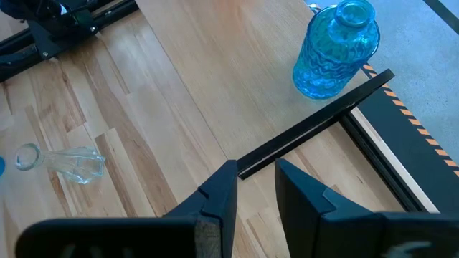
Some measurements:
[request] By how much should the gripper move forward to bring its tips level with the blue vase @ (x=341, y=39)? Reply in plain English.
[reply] In the pointing direction, the distance still to close between the jaws and the blue vase @ (x=341, y=39) is 4.3 inches.
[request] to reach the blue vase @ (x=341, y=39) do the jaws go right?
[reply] yes
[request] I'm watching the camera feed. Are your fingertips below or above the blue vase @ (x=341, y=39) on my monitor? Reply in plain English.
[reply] In the frame, the fingertips are below the blue vase @ (x=341, y=39).
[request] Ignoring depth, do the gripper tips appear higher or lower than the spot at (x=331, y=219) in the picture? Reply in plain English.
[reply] The gripper tips are higher in the picture.
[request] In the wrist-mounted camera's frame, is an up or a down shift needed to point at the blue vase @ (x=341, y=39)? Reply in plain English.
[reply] Seen from the hand camera, aiming at the blue vase @ (x=341, y=39) calls for a shift up.
